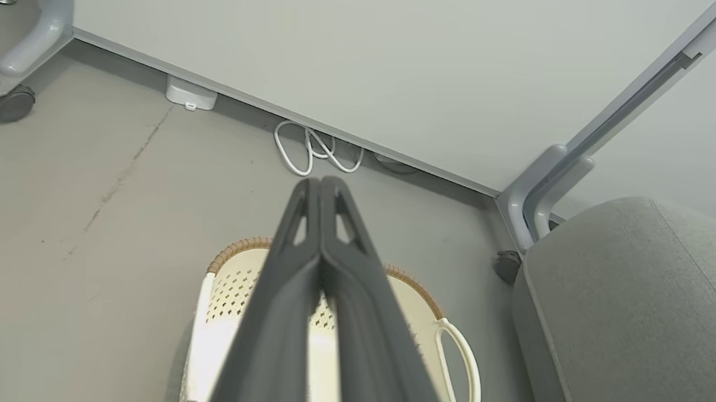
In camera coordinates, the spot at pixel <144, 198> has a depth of 24 in.
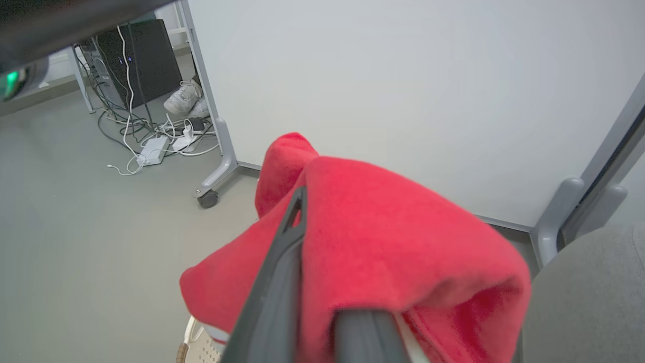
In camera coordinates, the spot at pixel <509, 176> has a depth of 23 in.
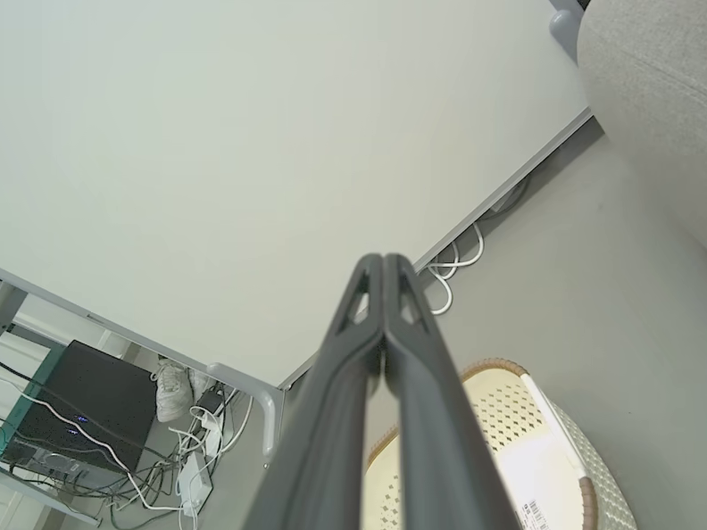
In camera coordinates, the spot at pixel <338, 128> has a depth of 27 in.
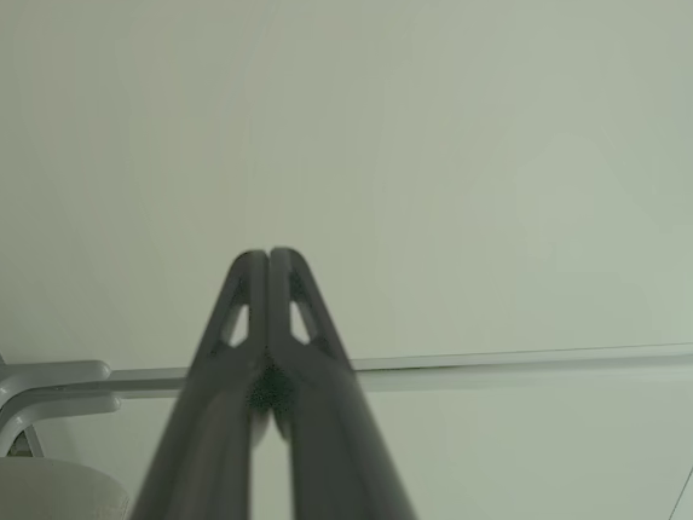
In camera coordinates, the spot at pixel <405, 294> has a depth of 34 in.
